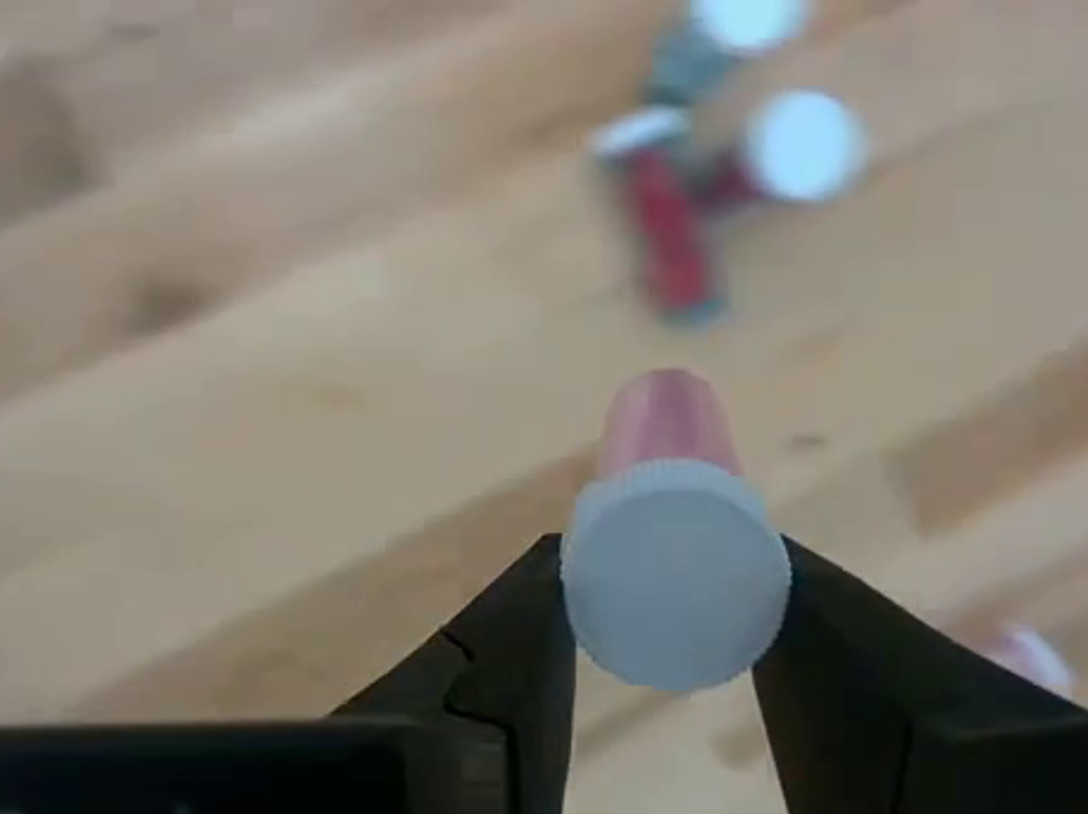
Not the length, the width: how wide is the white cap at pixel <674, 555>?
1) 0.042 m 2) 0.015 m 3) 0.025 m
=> 3
